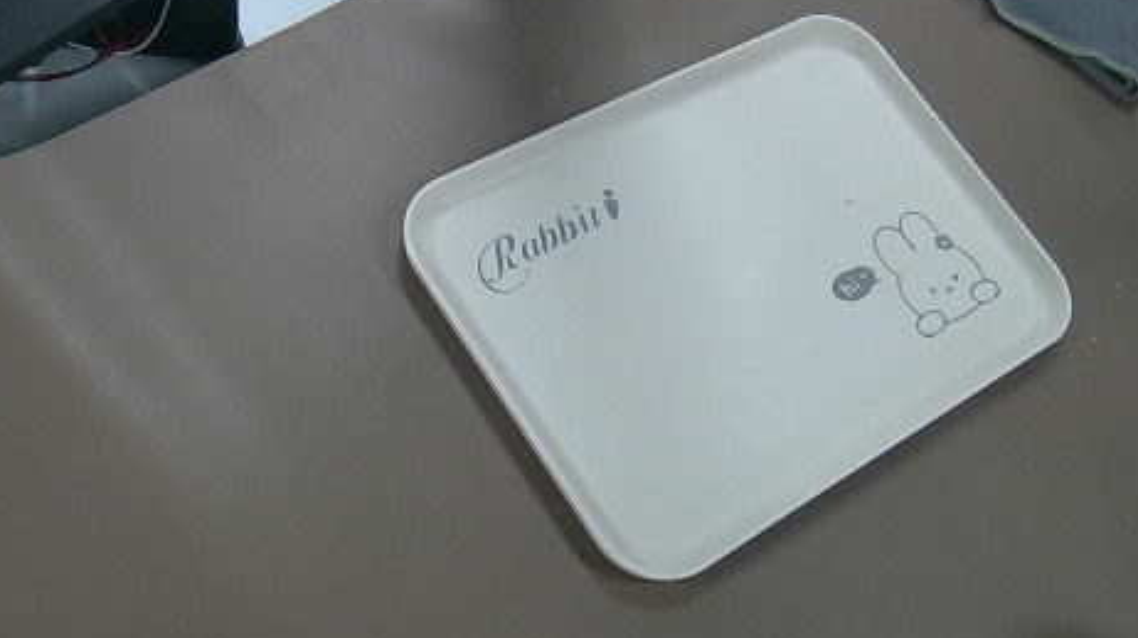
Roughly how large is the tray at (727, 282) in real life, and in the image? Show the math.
Real size ≈ 22.2 cm
Opposite edges: (624, 97), (862, 463)
Size in pixels = √((862 − 624)² + (463 − 97)²) = 437 px
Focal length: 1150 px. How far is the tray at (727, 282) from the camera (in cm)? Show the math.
Depth = focal length × real size / size in pixels = 1150 × 22.2 / 437 = 58.4 cm
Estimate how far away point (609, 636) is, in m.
0.492
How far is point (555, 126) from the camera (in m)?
0.577
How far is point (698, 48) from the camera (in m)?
0.617
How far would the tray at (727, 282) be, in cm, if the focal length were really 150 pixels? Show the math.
Depth = focal length × real size / size in pixels = 150 × 22.2 / 437 = 7.6 cm
